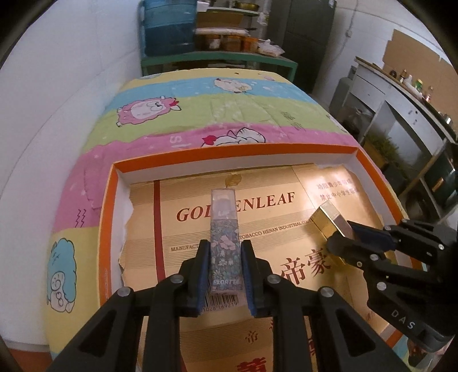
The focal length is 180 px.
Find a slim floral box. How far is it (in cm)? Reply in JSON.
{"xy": [224, 237], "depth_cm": 11.3}
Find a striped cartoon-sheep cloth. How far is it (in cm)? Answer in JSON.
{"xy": [217, 114], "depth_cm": 24.6}
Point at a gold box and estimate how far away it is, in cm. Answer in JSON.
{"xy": [329, 217], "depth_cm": 13.2}
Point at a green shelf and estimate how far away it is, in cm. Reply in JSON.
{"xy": [217, 57], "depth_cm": 63.0}
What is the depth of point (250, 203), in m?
0.156
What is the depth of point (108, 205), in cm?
11.4
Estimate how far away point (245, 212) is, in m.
0.150
